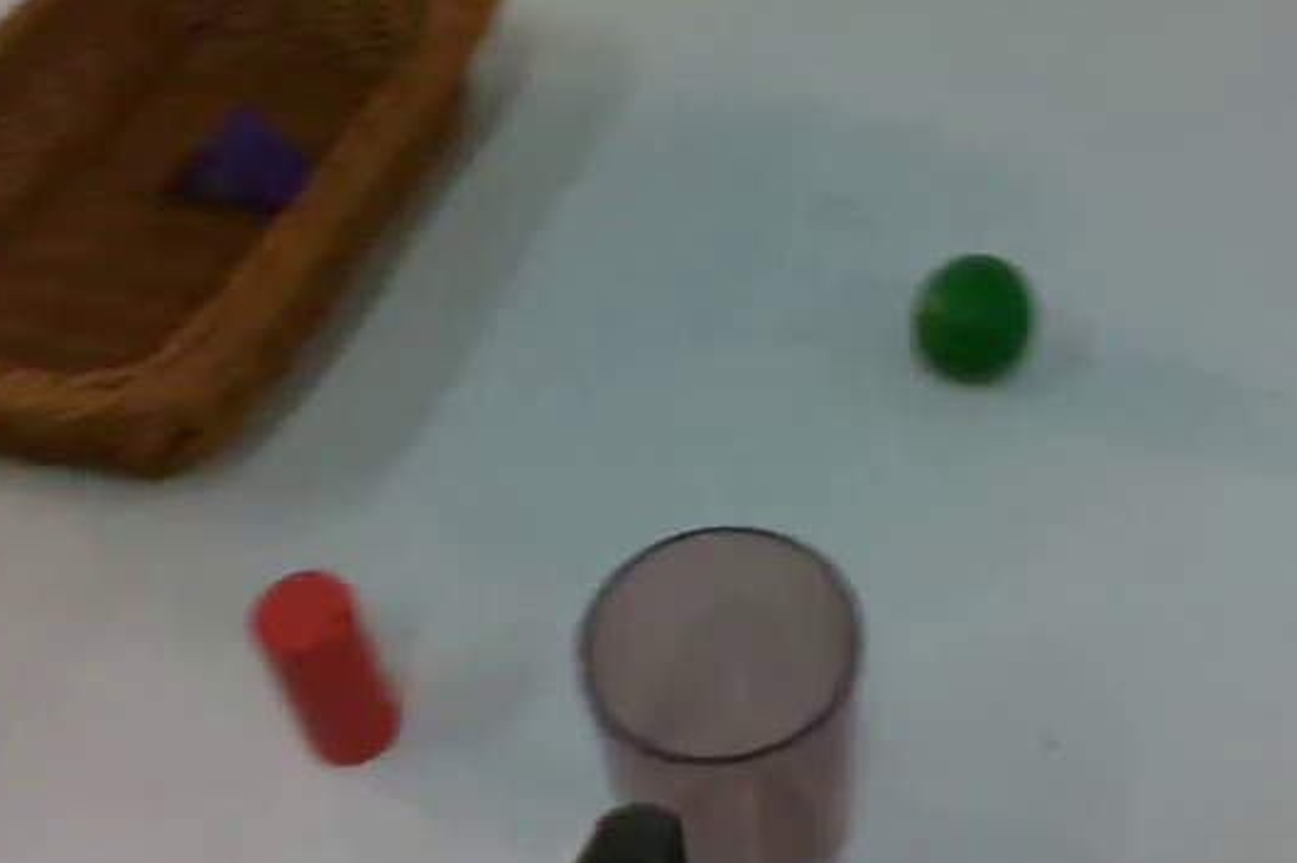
(1) After spinning the image a half circle, would the green ball lie right or left of centre?
Solution: Left.
(2) Which piece, left or right, would the green ball land in if the picture were sliced top to bottom at a point between the green ball and the purple block at (248,165)?
Solution: Right.
(3) Which side should I shove the basket at (140,317) from, right or left, so it slides out of the frame across the closer side edge?
Solution: Right.
(4) If a gradient fades the image to black at its top edge, which of the purple block at (248,165) or the green ball would be dimmed more?
Solution: The purple block.
